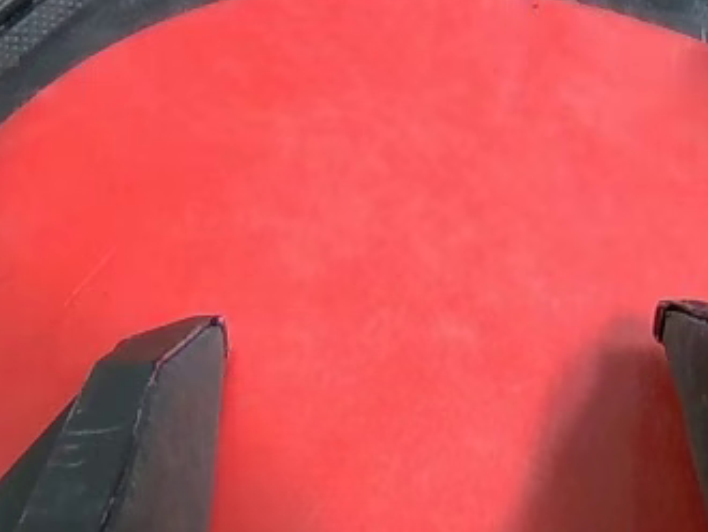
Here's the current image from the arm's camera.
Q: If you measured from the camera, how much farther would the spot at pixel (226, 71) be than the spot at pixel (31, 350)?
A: About 2.6 centimeters.
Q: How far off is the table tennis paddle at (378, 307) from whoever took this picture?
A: About 11.5 centimeters.
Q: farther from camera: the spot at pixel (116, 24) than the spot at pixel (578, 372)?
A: Yes.
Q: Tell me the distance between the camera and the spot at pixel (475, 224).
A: About 12.4 centimeters.
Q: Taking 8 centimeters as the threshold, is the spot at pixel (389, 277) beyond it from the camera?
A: Yes.
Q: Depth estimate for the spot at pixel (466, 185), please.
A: About 12.8 centimeters.
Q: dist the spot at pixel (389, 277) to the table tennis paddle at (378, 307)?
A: About 0.5 centimeters.
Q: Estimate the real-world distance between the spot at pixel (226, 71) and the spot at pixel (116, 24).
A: About 1.9 centimeters.
